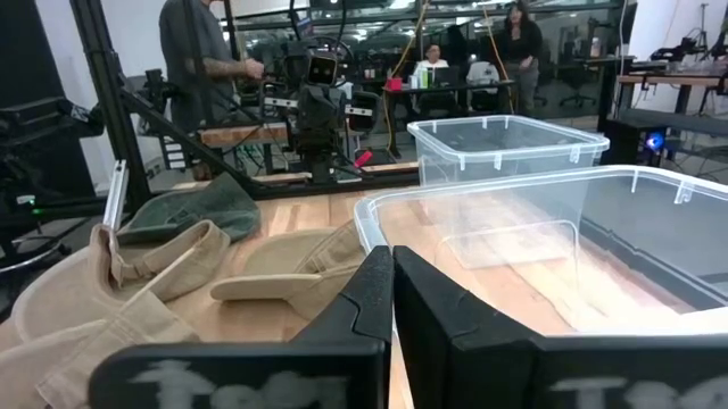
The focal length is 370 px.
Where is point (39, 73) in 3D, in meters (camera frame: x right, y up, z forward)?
(-2.019, 0.813, 2.299)

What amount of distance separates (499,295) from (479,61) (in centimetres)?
454.6

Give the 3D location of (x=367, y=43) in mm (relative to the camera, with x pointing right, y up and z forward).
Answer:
(72, 1882, 4365)

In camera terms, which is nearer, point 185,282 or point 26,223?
point 185,282

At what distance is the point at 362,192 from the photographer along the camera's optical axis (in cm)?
74.9

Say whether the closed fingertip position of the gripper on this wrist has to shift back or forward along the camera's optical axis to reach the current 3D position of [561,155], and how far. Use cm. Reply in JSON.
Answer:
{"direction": "forward", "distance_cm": 26.6}

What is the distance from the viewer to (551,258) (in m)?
0.452

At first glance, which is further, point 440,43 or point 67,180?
point 440,43

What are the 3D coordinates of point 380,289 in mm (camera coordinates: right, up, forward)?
(4, -18, 77)

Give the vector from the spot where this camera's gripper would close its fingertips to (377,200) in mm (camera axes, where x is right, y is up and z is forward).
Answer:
(1, 20, 173)

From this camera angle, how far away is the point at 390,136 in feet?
15.538

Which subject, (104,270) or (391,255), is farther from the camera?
(104,270)

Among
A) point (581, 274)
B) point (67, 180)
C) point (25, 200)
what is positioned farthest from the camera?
point (67, 180)

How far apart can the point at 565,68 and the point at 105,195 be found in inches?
196.45

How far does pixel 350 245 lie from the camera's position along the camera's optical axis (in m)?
0.476

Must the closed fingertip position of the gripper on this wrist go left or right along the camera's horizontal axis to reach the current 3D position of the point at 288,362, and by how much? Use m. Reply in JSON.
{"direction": "left", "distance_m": 0.017}

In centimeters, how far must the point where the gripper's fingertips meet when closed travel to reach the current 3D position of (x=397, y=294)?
1.8

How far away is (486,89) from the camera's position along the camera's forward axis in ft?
14.535

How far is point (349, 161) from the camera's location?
787mm

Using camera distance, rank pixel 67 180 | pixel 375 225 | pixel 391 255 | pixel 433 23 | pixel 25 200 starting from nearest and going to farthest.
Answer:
1. pixel 391 255
2. pixel 375 225
3. pixel 25 200
4. pixel 67 180
5. pixel 433 23

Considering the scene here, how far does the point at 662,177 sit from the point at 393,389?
282mm

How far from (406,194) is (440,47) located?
4.558m

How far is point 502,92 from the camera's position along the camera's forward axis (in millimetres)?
4468

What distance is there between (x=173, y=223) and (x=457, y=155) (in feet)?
1.503

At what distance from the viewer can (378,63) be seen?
174.38 inches

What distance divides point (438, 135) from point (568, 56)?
4728 millimetres

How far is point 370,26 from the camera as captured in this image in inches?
169.68
